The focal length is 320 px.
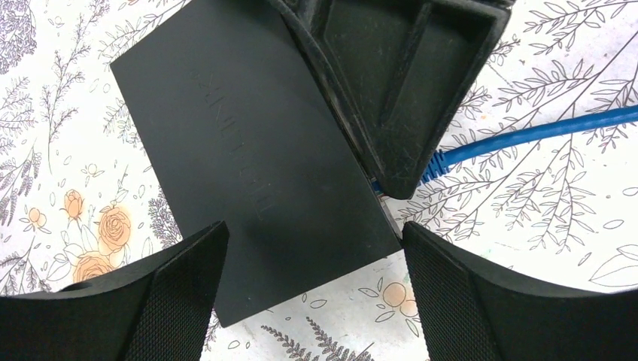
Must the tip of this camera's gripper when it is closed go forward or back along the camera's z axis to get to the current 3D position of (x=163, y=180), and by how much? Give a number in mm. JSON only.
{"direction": "forward", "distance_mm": 21}

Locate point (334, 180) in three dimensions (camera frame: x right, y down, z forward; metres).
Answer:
(0.006, -0.002, 0.147)

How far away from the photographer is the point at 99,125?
0.216 meters

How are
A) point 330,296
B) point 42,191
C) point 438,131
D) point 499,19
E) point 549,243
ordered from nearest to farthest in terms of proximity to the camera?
1. point 499,19
2. point 438,131
3. point 549,243
4. point 330,296
5. point 42,191

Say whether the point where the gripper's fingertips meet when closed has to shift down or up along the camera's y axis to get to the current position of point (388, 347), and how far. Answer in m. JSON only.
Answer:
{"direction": "down", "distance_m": 0.065}

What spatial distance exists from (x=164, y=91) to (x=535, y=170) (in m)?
0.186

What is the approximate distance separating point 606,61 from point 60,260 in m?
0.338

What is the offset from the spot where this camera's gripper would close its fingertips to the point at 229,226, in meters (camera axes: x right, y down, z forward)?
(-0.043, 0.003, 0.012)

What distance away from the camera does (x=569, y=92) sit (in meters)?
0.143

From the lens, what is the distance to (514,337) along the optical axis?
65 mm

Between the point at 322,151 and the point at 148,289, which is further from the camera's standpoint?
the point at 322,151

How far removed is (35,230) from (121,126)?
107mm

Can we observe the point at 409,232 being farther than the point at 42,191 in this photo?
No

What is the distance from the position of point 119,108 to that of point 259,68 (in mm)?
118

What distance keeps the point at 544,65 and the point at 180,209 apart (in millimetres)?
188

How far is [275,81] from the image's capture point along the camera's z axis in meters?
0.153

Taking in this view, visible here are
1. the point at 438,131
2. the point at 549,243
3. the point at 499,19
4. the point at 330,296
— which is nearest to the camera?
the point at 499,19

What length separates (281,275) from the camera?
0.154m

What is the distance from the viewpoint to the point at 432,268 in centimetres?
11.0

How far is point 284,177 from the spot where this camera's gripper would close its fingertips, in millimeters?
27

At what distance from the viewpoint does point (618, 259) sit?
0.138 meters

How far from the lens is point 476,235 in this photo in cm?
15.4

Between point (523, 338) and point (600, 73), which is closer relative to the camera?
point (523, 338)

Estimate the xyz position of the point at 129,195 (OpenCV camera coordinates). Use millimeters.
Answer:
(-124, 7, 209)

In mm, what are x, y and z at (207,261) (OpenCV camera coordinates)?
(-43, 29, 121)

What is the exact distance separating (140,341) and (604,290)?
7.04 inches

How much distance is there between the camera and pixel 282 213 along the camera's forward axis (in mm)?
153
